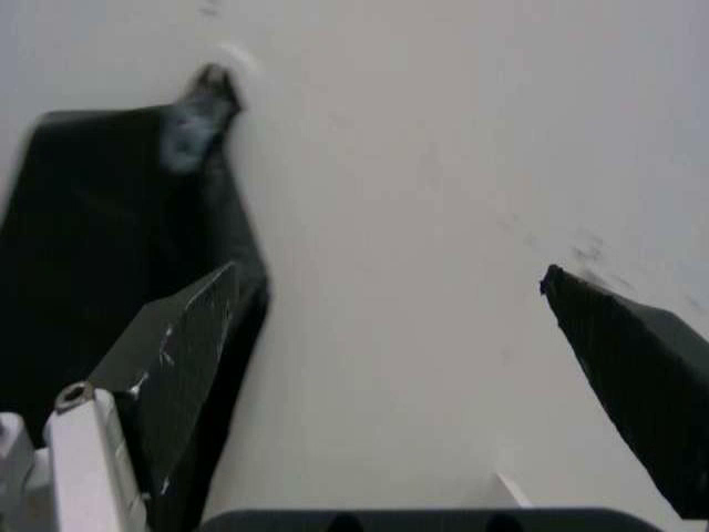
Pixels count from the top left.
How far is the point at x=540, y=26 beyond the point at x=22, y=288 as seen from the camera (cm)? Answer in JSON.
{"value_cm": 7.9}
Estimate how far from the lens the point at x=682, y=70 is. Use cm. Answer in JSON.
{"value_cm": 49.7}
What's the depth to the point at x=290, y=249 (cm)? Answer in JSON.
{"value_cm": 47.0}
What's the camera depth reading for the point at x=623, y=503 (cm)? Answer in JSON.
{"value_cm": 48.9}
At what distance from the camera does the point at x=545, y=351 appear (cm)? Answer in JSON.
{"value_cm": 48.9}
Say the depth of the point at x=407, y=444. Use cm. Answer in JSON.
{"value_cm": 48.2}
